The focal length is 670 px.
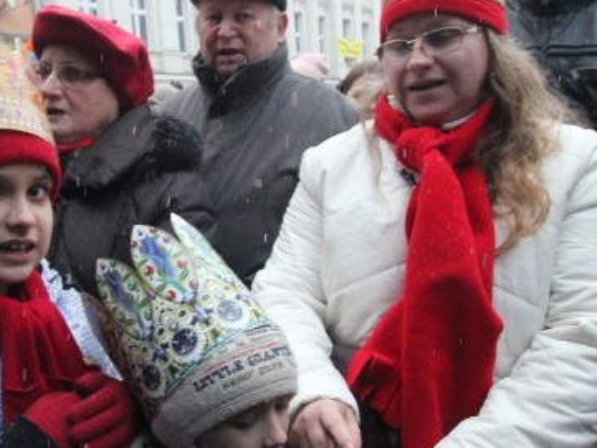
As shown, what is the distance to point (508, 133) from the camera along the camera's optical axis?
1729 millimetres

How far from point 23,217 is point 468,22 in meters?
1.19

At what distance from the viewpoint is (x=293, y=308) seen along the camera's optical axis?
1.76 metres

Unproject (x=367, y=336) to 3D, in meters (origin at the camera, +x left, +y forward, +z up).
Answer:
(-0.17, 1.72, -0.28)

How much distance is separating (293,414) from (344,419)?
0.38 ft

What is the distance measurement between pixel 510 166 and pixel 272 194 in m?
1.12

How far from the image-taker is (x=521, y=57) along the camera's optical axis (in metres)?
1.83

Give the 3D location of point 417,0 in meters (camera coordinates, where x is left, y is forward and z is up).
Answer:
(-0.30, 1.76, 0.57)

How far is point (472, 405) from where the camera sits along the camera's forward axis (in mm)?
1559

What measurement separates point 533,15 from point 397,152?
4.16 ft

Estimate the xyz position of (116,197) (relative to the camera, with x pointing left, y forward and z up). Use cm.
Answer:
(57, 207, 8)

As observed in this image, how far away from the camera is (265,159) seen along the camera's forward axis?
2649 mm

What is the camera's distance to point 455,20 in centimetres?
174

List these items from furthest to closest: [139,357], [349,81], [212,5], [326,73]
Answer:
1. [326,73]
2. [349,81]
3. [212,5]
4. [139,357]

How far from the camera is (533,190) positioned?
63.1 inches

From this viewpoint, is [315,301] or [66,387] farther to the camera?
[315,301]

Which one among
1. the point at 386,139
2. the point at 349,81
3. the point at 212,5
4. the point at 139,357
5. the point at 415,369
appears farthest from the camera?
the point at 349,81

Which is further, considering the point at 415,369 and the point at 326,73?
the point at 326,73

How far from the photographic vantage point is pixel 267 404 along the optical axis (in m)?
1.31

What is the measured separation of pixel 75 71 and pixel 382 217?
1110 mm

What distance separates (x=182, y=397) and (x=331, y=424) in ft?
1.28

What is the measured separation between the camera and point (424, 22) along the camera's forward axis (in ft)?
5.83

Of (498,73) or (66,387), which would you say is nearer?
(66,387)
